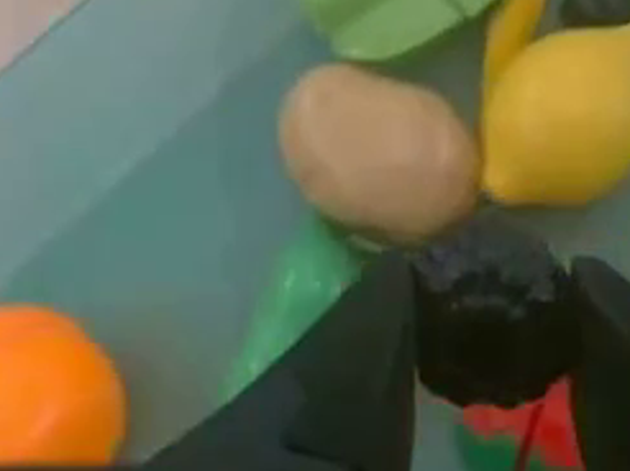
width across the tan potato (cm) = 5.6
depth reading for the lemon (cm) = 20.6
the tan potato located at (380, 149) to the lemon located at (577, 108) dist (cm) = 5.1
